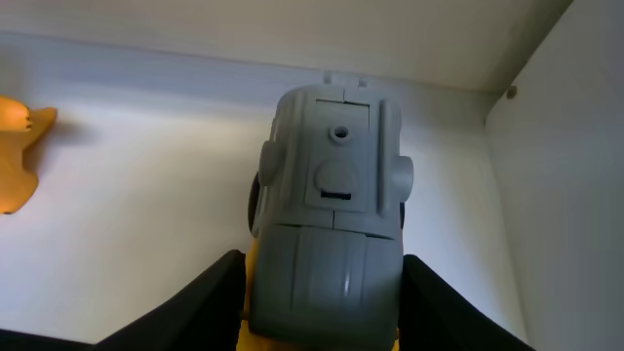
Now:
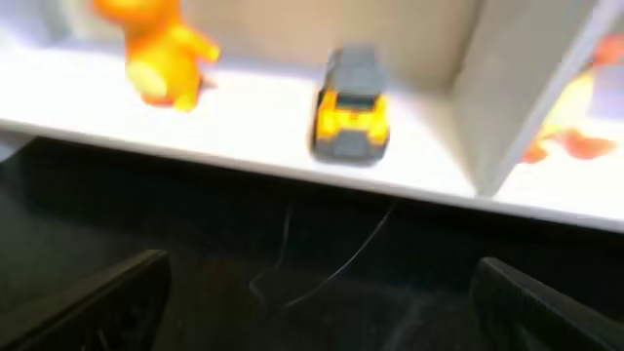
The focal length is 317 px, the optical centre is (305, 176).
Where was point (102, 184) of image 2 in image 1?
out of view
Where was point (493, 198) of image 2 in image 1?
out of view
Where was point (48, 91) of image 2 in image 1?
out of view
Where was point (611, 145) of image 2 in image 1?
out of view
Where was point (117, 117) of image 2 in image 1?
out of view
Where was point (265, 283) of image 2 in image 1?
out of view
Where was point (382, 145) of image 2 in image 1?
out of view
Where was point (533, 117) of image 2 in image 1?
out of view
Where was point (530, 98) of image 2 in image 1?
out of view
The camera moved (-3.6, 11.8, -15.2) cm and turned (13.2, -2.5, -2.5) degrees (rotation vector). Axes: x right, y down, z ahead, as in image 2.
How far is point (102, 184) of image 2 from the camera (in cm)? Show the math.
Same point in image 1: out of view, so can't triangulate
Estimated depth ≈ 37.0 cm
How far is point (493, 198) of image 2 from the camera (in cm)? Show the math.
Same point in image 1: out of view, so can't triangulate
Estimated depth ≈ 24.9 cm
